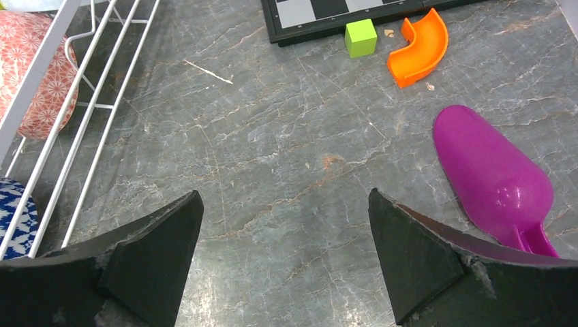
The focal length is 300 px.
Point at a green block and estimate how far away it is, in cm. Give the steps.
Pixel: (360, 30)
Edge pixels: (357, 21), (364, 55)
Size in pixels = √((364 - 357)² + (55 - 21)²) = 35 px
Actual size ≈ 3.3 cm
Distance = focal length × actual size / size in pixels = 300 × 3.3 / 35 = 28.3 cm
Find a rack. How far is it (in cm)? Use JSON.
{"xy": [22, 100], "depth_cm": 19.6}
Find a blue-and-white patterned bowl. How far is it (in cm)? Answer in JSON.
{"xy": [24, 240], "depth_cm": 24.9}
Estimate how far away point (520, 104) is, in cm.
27.2
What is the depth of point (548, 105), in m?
0.268
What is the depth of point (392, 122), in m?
0.279
